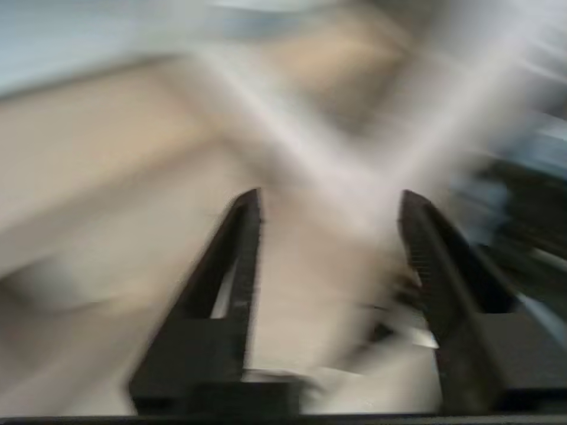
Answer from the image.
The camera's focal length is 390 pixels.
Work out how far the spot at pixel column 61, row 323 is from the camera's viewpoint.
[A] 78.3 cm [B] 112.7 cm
[A] 78.3 cm
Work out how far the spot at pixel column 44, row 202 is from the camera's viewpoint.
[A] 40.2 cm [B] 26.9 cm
[A] 40.2 cm
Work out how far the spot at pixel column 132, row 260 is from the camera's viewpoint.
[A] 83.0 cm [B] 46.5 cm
[A] 83.0 cm
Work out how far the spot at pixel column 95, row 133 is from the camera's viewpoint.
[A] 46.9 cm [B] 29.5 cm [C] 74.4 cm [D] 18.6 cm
[A] 46.9 cm
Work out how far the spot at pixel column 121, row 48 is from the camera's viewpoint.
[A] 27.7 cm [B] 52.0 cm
[B] 52.0 cm
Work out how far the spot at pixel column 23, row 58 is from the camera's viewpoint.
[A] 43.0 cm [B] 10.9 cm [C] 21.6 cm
[A] 43.0 cm
